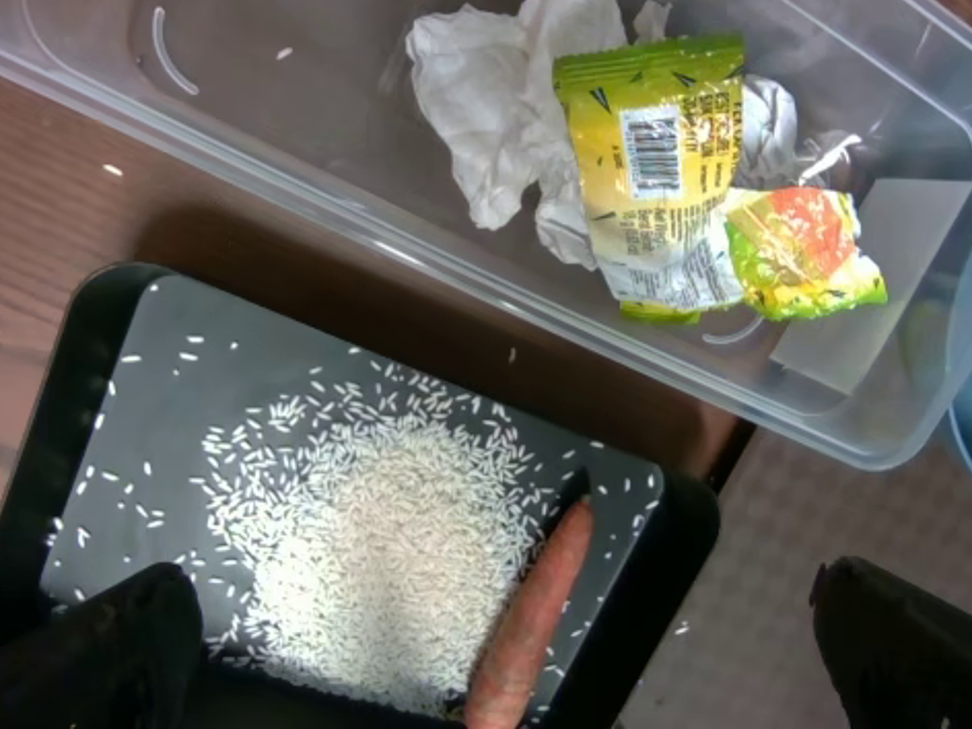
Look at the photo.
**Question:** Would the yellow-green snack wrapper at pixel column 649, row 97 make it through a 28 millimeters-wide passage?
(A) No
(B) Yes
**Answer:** A

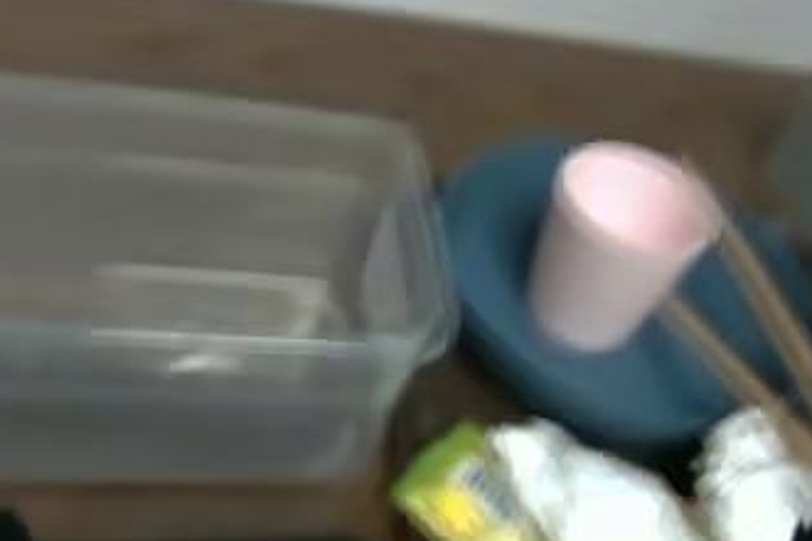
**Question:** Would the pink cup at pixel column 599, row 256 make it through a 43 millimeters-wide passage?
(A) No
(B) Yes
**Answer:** A

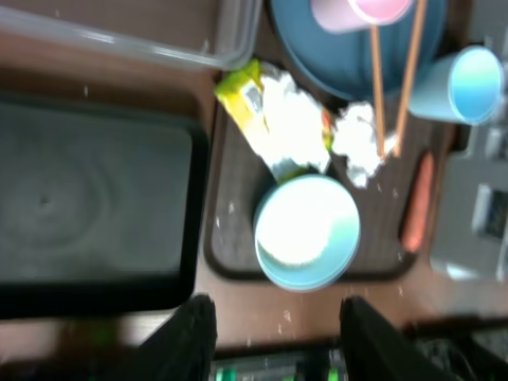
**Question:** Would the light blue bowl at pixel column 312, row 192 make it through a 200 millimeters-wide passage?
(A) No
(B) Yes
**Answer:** B

